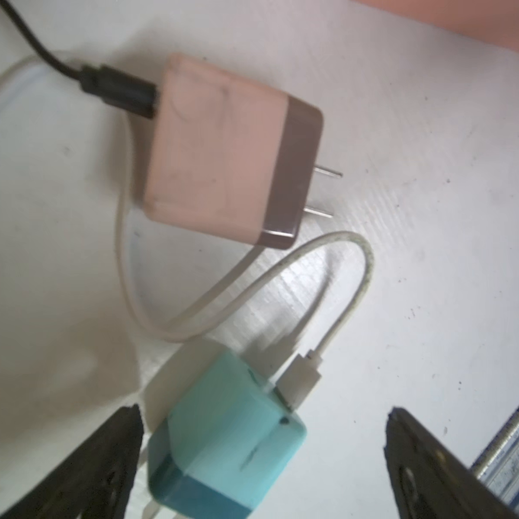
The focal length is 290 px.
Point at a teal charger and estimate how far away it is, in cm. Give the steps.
Location: (228, 438)
Edge pixels: (172, 409), (270, 486)
Size in the image = √((270 − 172)² + (486 − 409)²) = 125 px
Physical size ≈ 4.5 cm
Distance from the camera = focal length × physical size / size in the image = 290 × 4.5 / 125 = 10.4 cm
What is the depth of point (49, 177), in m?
0.085
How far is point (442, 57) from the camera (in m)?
0.123
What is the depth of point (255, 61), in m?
0.097
